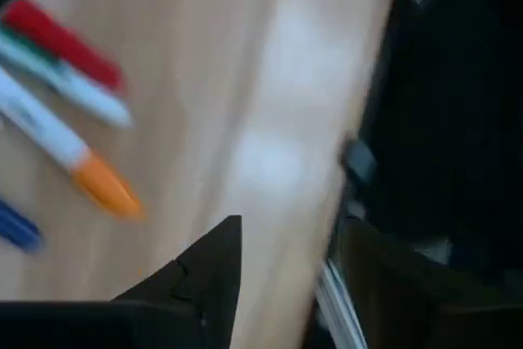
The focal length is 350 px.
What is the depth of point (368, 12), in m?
0.276
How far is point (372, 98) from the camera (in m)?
0.308
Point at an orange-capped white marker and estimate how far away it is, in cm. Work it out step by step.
Pixel: (16, 103)
Opposite edges: (36, 142), (58, 118)
Size in pixels = sqrt((58 - 36)^2 + (142 - 118)^2) = 33 px
True size ≈ 1.2 cm
Distance from the camera = focal length * true size / size in pixels = 350 * 1.2 / 33 = 12.7 cm
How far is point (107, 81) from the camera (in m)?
0.141
